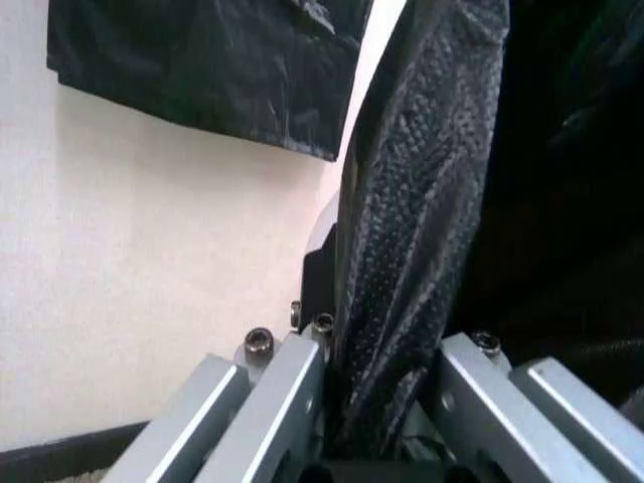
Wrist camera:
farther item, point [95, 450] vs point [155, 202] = point [95, 450]
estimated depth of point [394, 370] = 7.9 centimeters
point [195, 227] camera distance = 41.1 centimeters
